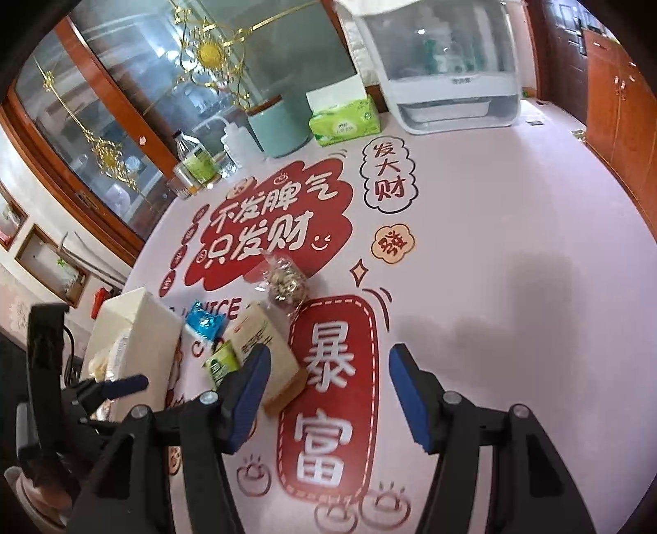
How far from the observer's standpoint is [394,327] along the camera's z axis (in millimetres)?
221

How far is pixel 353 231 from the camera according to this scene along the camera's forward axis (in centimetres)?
30.5

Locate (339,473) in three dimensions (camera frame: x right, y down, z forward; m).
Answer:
(0.009, 0.160, 0.167)

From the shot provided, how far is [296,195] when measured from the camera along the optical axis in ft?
1.31

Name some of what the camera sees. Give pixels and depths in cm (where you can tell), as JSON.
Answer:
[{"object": "teal canister", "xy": [277, 127], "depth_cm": 46.0}, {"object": "white appliance", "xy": [448, 66]}, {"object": "cracker pack", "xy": [282, 364], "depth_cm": 22.8}, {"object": "green packet", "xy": [222, 364], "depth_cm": 25.3}, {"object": "green tissue pack", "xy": [345, 121], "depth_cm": 40.9}]

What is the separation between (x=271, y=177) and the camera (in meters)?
0.48

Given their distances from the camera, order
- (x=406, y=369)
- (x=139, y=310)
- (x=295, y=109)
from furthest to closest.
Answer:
(x=295, y=109) → (x=139, y=310) → (x=406, y=369)

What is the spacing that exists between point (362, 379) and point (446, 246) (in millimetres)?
159

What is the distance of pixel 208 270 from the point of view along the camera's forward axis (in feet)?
1.28

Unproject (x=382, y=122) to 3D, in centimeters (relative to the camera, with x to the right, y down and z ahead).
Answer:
(11.3, -33.9, 44.5)

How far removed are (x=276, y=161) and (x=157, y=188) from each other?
133.4cm

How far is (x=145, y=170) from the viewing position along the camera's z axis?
127.8 centimetres

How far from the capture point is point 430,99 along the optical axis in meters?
0.29

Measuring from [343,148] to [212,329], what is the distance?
39.2 centimetres

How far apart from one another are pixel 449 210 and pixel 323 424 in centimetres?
26.5

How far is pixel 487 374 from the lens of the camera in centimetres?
16.6

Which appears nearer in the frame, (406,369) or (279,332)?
(406,369)

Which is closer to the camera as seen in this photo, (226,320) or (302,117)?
(226,320)
